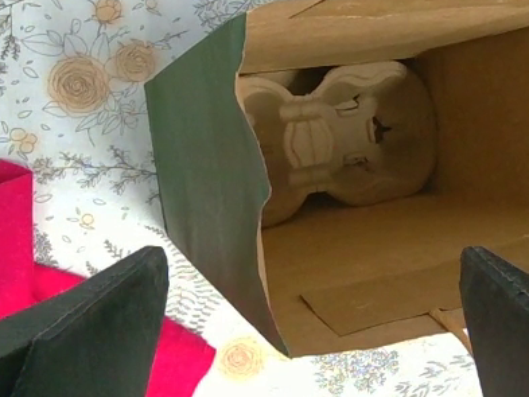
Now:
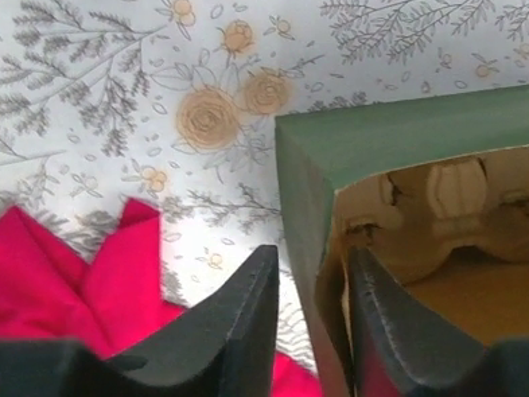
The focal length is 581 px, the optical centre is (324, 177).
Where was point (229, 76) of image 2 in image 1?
[100, 44]
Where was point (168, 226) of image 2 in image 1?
[39, 187]
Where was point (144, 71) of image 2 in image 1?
[15, 36]
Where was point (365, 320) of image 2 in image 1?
on the gripper
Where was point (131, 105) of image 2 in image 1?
[0, 68]
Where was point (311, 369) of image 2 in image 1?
[183, 324]
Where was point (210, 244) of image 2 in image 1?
[82, 204]
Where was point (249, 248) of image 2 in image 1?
[121, 208]
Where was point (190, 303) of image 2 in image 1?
[61, 265]
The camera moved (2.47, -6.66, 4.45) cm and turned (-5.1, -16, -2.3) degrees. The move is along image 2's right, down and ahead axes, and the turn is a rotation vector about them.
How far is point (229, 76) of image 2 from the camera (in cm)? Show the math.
In image 1: (100, 44)
Lens distortion: small
Corrected for the turn = (100, 44) rotated by (5.1, 16, 2.3) degrees = (275, -7)
Parallax in y = -7 - 76 = -83 px
Pixels from centre = -7 - 177 = -184 px
Depth = (focal length * move down - pixels from centre * move ahead) / parallax = (581 * (-6.66) - (-184) * 4.45) / (-83) = (-3869.46 - (-818.8)) / (-83) = -3050.66 / (-83) = 36.8 cm
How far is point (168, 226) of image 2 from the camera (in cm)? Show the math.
In image 1: (39, 187)
Lens distortion: small
Corrected for the turn = (39, 187) rotated by (5.1, 16, 2.3) degrees = (221, 129)
Parallax in y = 129 - 226 = -97 px
Pixels from centre = 129 - 177 = -48 px
Depth = (focal length * move down - pixels from centre * move ahead) / parallax = (581 * (-6.66) - (-48) * 4.45) / (-97) = (-3869.46 - (-213.6)) / (-97) = -3655.86 / (-97) = 37.7 cm
